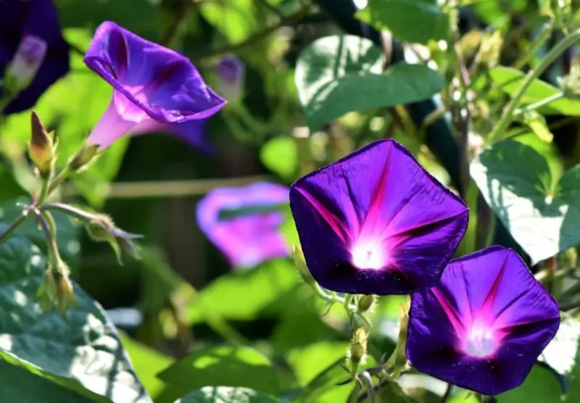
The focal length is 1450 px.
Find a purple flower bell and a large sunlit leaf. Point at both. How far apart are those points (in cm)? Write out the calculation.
Purple flower bell: pixel (377, 222), depth ≈ 45.1 cm
Large sunlit leaf: pixel (355, 80), depth ≈ 52.0 cm
Offset in the image plane ≈ 5.0 cm
Depth offset = 52.0 - 45.1 = 6.9 cm
Distance = √(offset in the image plane² + depth offset²) = √(5.0² + 6.9²) = 8.5 cm
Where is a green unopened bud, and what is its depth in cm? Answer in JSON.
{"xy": [41, 147], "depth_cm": 48.9}
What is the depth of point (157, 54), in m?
0.51
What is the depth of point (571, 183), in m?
0.50
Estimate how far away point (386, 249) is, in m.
0.45
